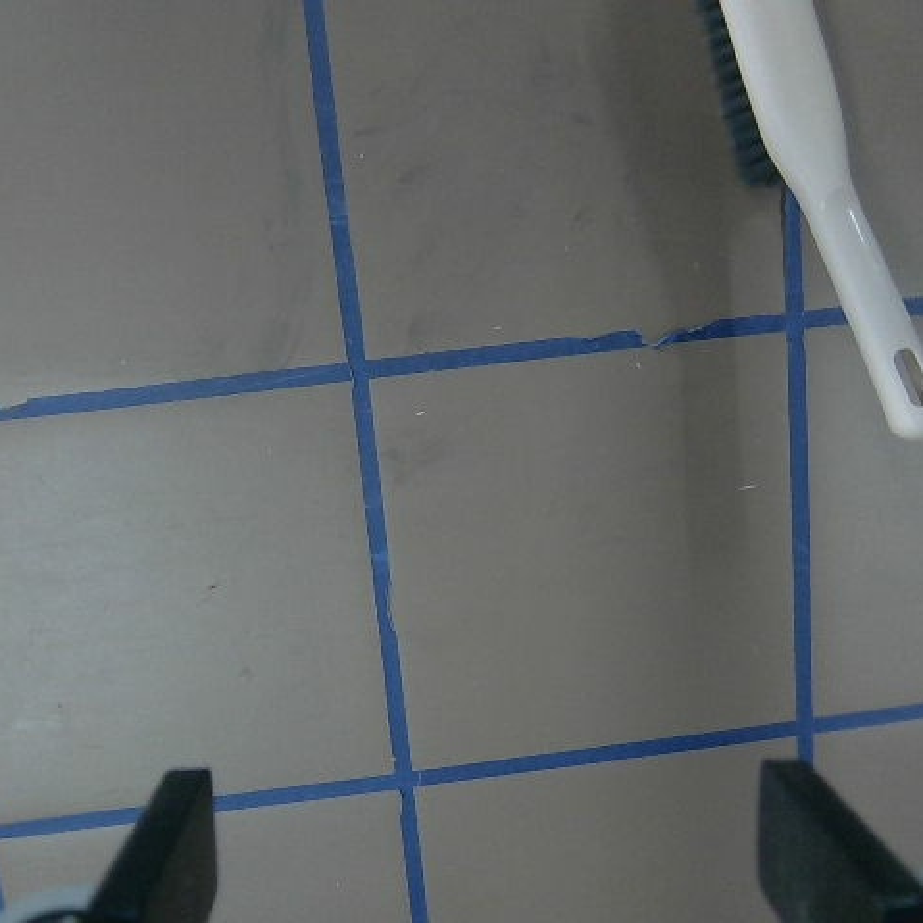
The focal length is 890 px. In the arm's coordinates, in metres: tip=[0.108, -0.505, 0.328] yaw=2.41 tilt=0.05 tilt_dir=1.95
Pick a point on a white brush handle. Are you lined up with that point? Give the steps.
White brush handle: at (777, 33)
Where the gripper would land: (412, 498)
Gap right in the image ≈ 0.169 m
Gap up in the image ≈ 0.222 m
Image right, in the arm's axes = (cos(yaw), sin(yaw)) = (cos(2.41), sin(2.41)) = (-0.744, 0.668)
Image up, in the arm's axes = (-sin(yaw), cos(yaw)) = (-0.668, -0.744)
Move = gap right * image right + gap up * image up = 0.169 * (-0.744, 0.668) + 0.222 * (-0.668, -0.744) = (-0.274, -0.052) m
New position = tip + move = (0.108, -0.505) + (-0.274, -0.052) = (-0.166, -0.557) m
Length of the move = sqrt((-0.274)^2 + (-0.052)^2) = 0.279 m
Lined up (within 0.02 m)? 0.279 >= 0.02, so no
